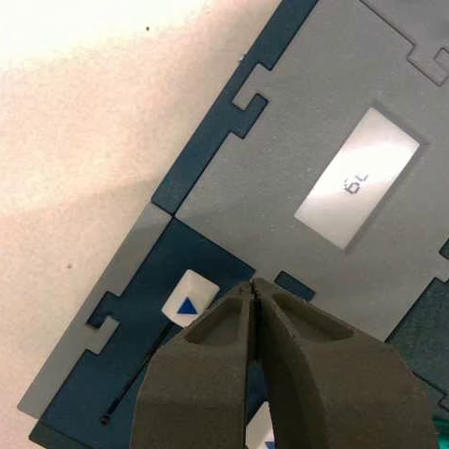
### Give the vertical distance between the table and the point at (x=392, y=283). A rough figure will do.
88 millimeters.

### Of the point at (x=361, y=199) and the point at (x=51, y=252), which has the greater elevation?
The point at (x=361, y=199).

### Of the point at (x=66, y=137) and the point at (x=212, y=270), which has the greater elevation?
The point at (x=212, y=270).

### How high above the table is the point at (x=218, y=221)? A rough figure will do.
87 millimeters.

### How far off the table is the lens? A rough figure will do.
236 millimeters.

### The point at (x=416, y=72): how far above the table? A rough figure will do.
88 millimeters.

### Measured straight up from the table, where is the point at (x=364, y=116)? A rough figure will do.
87 millimeters.

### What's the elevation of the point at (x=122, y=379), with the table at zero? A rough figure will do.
88 millimeters.

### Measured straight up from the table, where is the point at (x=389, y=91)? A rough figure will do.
87 millimeters.

